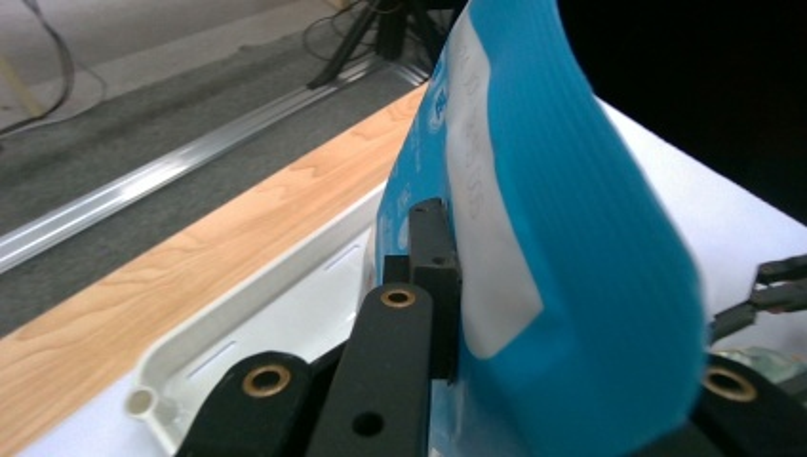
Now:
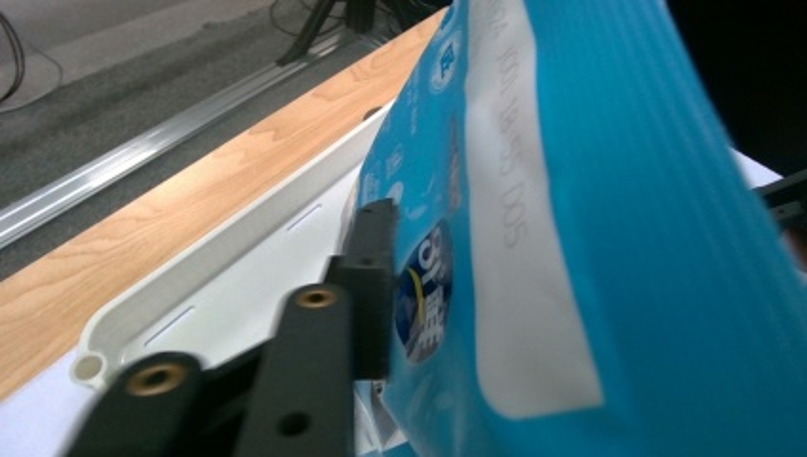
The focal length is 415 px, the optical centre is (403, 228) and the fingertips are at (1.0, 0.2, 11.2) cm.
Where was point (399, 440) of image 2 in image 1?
out of view
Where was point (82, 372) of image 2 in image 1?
[135, 405]
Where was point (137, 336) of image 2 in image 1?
[181, 369]
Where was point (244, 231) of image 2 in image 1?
[287, 269]
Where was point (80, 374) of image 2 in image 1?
[133, 407]
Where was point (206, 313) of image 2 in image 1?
[246, 348]
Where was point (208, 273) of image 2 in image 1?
[249, 309]
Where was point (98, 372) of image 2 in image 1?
[149, 406]
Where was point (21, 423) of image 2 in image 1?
[72, 451]
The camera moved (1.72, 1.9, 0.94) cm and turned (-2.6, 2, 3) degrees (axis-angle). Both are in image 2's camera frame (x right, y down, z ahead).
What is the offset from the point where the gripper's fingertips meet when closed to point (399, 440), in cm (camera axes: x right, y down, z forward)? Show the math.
Match in image 1: out of view, so can't triangulate
Depth by eye ≈ 15.4 cm
Right of the camera = (x - centre x) × depth / focal length = (399 - 403) × 15.4 / 415 = -0.1 cm
Down from the camera = (y - centre y) × depth / focal length = (440 - 228) × 15.4 / 415 = 7.9 cm
From the fingertips = (right, down, depth) - fingertips = (-0.1, 7.9, 15.4) - (1.0, 0.2, 11.2) = (-1.1, 7.7, 4.2) cm
Is that point where the fingertips would close? no
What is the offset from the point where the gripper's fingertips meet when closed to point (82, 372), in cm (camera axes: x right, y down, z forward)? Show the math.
Match in image 1: (135, 405)
Lens distortion: small
With the camera's turn undone = (135, 405) rotated by (2.6, -2, -3) degrees = (129, 401)
Parallax in x = 129 - 82 = 47 px
Pixels from centre = 129 - 403 = -274 px
Depth = (focal length × move right - pixels from centre × move ahead) / parallax = (415 × 1.72 - (-274) × 0.94) / 47 = (713.8 - (-257.56)) / 47 = 971.36 / 47 = 20.7 cm
Right of the camera ≈ -16.2 cm
Down from the camera ≈ 7.3 cm
From the fingertips = (right, down, depth) - fingertips = (-16.2, 7.3, 20.7) - (1.0, 0.2, 11.2) = (-17.2, 7.1, 9.5) cm
Is that point where the fingertips would close? no
